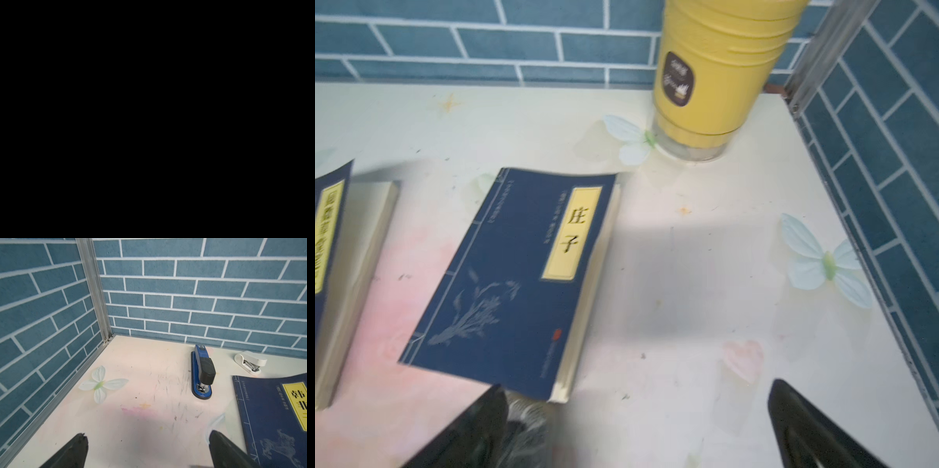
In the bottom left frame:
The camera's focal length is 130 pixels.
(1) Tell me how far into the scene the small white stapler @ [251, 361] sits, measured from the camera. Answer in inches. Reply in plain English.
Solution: From the lens, the small white stapler @ [251, 361] is about 12.9 inches away.
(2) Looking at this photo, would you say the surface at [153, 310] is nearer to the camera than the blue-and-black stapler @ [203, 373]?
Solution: No.
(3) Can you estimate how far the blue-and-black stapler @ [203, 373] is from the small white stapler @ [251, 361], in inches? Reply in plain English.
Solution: The distance separating the small white stapler @ [251, 361] and the blue-and-black stapler @ [203, 373] is roughly 6.2 inches.
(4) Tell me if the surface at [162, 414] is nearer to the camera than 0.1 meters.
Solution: No.
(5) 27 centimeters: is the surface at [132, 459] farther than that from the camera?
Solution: No.
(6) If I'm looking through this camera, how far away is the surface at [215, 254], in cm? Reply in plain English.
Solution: The surface at [215, 254] appears at a camera distance of 33.1 centimeters.
